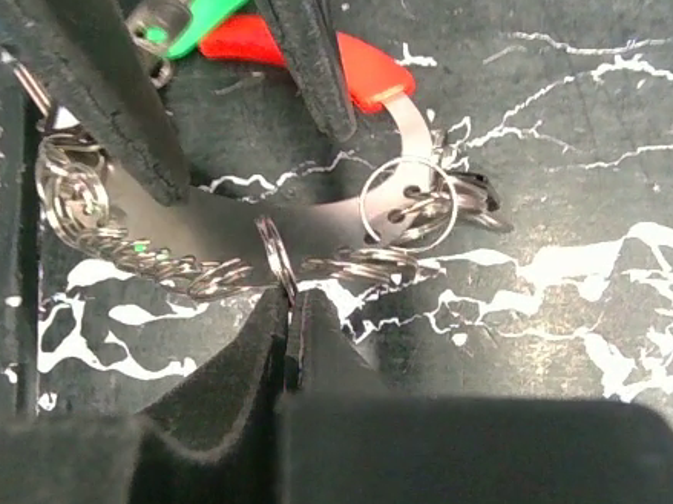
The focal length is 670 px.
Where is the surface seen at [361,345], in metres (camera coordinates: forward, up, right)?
(0.215, -0.030, 0.008)

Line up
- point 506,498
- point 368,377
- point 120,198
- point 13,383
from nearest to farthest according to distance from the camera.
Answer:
point 506,498 < point 368,377 < point 120,198 < point 13,383

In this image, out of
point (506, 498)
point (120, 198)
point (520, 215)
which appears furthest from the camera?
point (520, 215)

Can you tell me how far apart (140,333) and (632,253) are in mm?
161

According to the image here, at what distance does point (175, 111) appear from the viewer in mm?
228

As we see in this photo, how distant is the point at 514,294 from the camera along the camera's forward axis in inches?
8.18

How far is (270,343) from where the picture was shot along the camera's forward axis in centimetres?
10.6

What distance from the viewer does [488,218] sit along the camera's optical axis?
0.199 m

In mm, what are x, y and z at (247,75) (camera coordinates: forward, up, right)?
(224, 60, -30)

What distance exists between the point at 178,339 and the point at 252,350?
12.8cm

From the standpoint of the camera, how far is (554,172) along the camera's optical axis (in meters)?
0.207

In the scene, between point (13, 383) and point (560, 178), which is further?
point (13, 383)

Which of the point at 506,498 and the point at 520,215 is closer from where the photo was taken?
the point at 506,498

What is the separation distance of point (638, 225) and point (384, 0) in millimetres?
109

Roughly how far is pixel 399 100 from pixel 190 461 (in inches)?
6.70

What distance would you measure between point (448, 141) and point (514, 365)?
0.073m

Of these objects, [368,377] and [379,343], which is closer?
[368,377]

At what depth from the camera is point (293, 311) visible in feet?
0.417

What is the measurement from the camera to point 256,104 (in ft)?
0.732

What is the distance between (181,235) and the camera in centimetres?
18.8

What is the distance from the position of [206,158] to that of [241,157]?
0.012 metres

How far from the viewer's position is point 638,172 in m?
0.204

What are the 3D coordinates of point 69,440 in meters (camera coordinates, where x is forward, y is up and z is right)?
(0.033, -0.009, -0.013)
